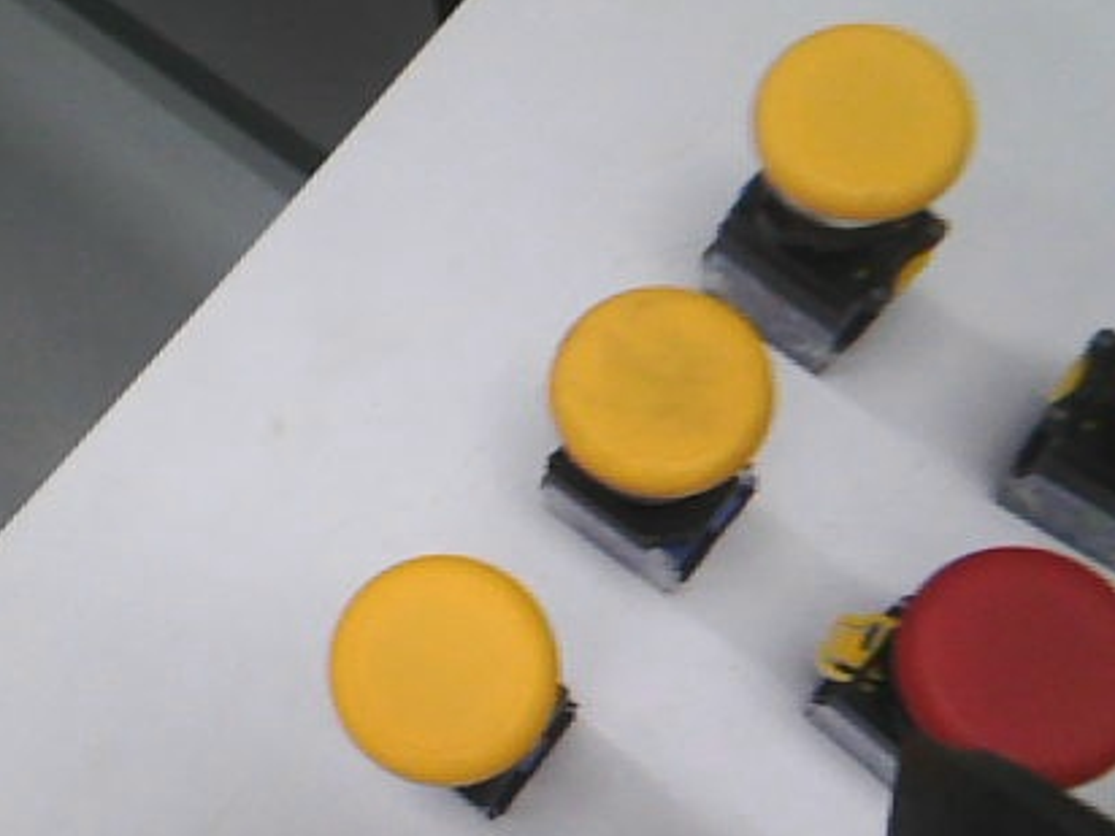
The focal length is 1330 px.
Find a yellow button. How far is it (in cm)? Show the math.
Location: (445, 650)
Endpoints: (445, 555), (445, 783)
Size in the image = 783 - 555 = 228 px
Real size: about 3.8 cm
Distance = focal length * real size / size in the image = 1330 * 3.8 / 228 = 22.2 cm
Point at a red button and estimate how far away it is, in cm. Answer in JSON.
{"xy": [1024, 658], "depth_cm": 20.8}
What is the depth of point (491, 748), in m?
0.21
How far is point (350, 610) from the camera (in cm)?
22.4
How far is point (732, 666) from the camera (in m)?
0.29
